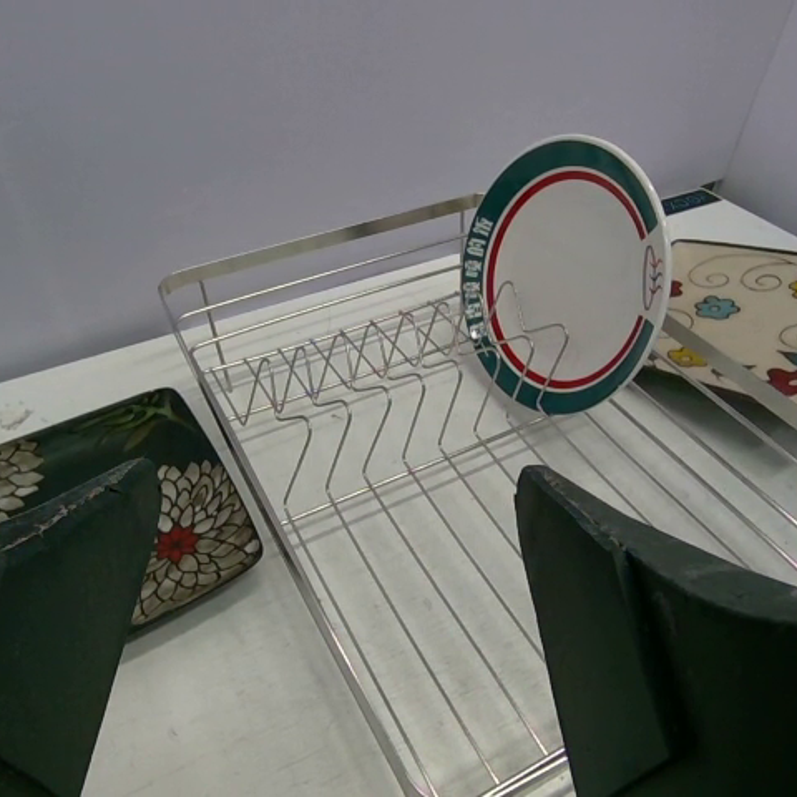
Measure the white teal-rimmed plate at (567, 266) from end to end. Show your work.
Real span ≈ 19.5 cm
Endpoints: (566, 136), (566, 412)
Span in pixels = 412 − 136 = 276 px
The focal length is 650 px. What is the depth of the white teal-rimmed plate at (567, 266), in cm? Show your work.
Distance from the camera = focal length × real span ÷ span in pixels = 650 × 19.5 ÷ 276 = 45.9 cm
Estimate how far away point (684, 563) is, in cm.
8.7
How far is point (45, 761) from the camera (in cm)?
9.8
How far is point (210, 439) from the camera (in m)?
0.520
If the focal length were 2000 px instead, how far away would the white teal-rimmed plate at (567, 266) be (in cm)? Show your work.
Distance from the camera = focal length × real span ÷ span in pixels = 2000 × 19.5 ÷ 276 = 141.3 cm
